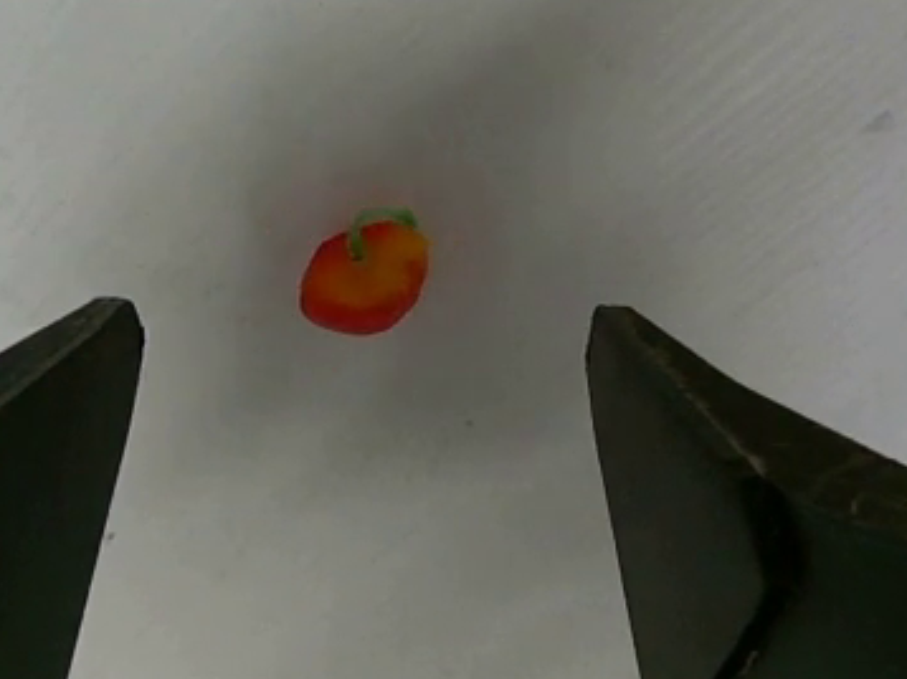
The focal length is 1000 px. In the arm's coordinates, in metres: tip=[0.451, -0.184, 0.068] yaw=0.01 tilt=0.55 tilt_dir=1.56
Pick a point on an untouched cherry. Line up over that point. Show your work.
Untouched cherry: pixel (368, 279)
Spot straight below the gripper: (364, 236)
Offset right in the image ≈ 0.001 m
Offset up in the image ≈ -0.006 m
Image right, in the arm's axes = (cos(yaw), sin(yaw)) = (cos(0.01), sin(0.01)) = (1.000, 0.010)
Image up, in the arm's axes = (-sin(yaw), cos(yaw)) = (-0.010, 1.000)
Move = offset right * image right + offset up * image up = 0.001 * (1.000, 0.010) + (-0.006) * (-0.010, 1.000) = (0.001, -0.006) m
New position = tip + move = (0.451, -0.184) + (0.001, -0.006) = (0.452, -0.190) m
Distance to move = sqrt(0.001^2 + (-0.006)^2) = 0.006 m
Lined up already (within 0.02 m)? 0.006 < 0.02, so yes
